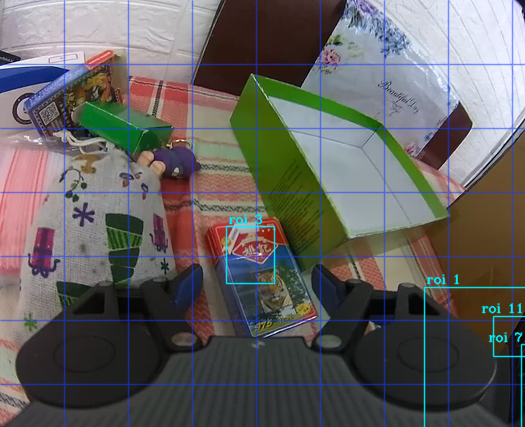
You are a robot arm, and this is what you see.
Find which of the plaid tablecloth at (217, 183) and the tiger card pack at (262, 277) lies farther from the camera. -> The plaid tablecloth
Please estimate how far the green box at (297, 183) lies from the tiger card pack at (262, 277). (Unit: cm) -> About 7.5 cm
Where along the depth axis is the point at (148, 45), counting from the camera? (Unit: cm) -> About 27.0 cm
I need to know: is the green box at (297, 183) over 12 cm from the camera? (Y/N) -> Y
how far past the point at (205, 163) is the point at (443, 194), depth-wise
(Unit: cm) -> About 31.6 cm
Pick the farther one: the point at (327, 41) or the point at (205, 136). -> The point at (327, 41)
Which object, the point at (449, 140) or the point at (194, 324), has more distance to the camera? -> The point at (449, 140)
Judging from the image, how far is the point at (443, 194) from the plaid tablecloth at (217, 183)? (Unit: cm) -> About 65.3 cm
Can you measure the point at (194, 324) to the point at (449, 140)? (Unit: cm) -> About 84.3 cm
